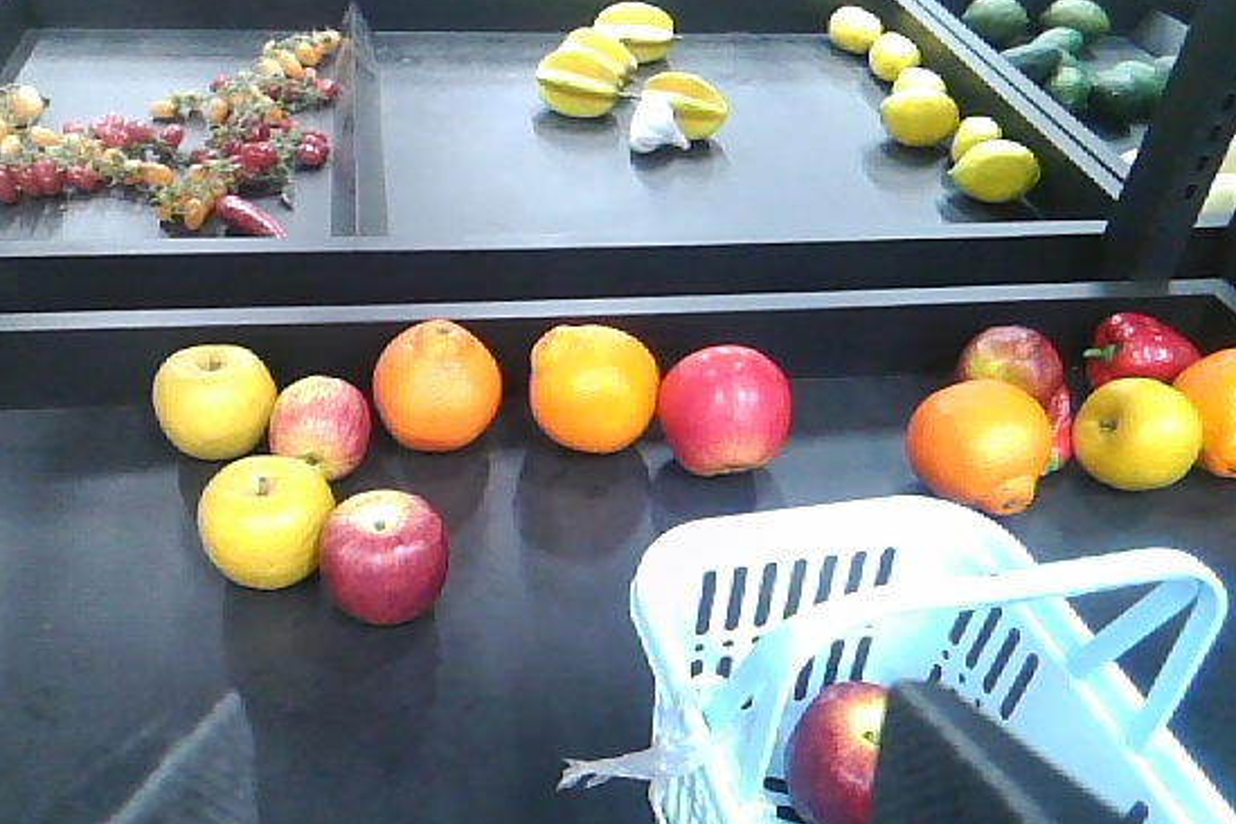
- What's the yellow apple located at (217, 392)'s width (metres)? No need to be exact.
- 0.08 m
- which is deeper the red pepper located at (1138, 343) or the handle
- The red pepper
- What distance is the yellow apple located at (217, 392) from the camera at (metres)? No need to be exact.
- 0.75 m
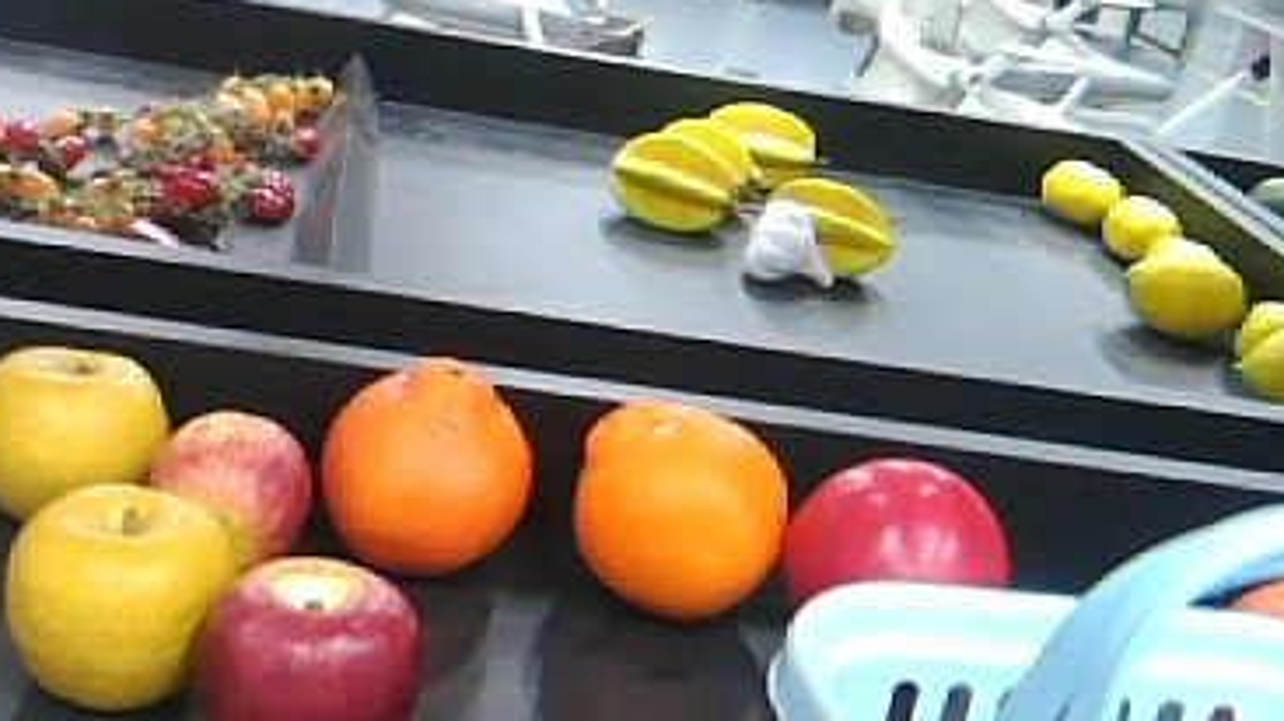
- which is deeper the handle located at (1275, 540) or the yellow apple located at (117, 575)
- The yellow apple
